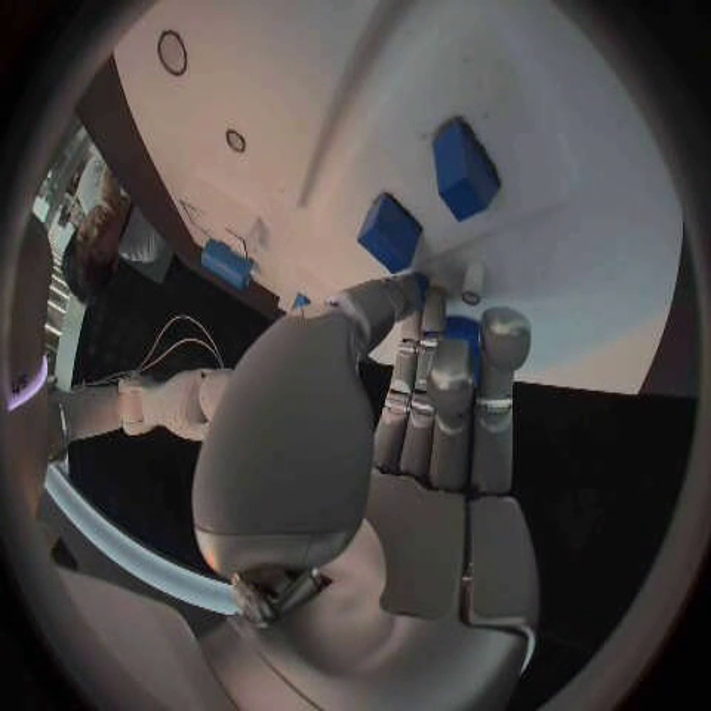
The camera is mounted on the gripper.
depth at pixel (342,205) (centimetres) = 8.9
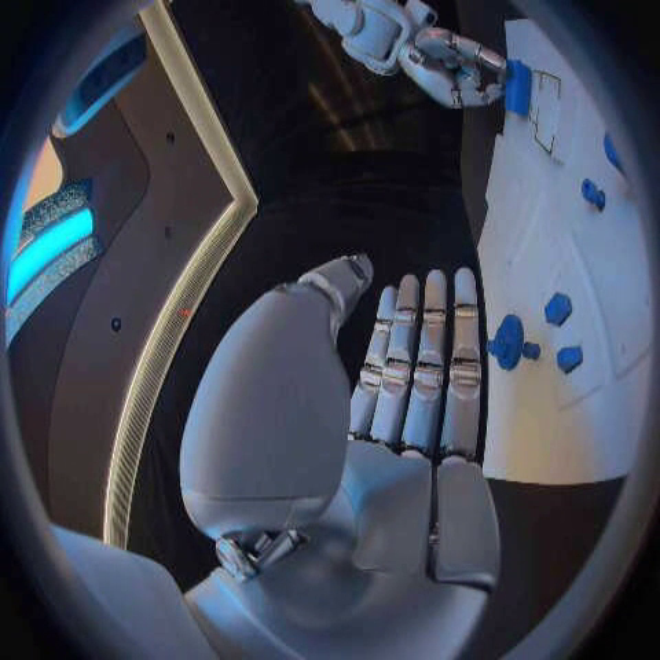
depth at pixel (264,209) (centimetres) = 141.6
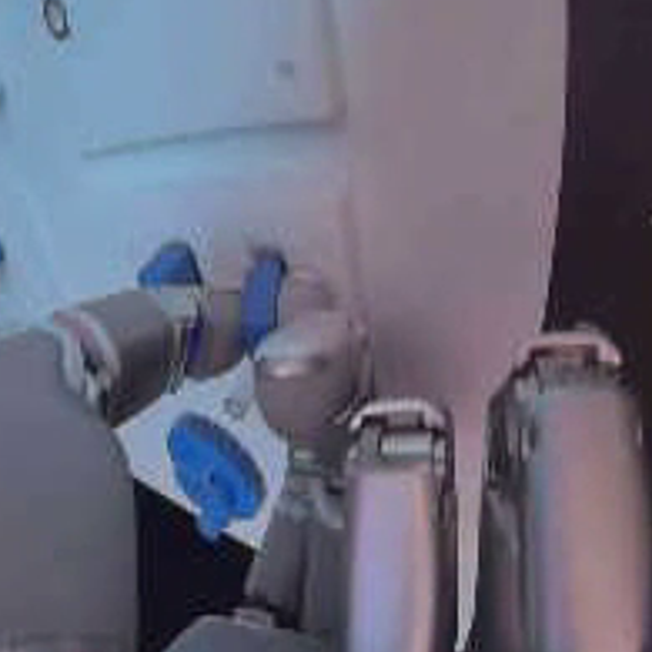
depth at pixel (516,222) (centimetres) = 10.4
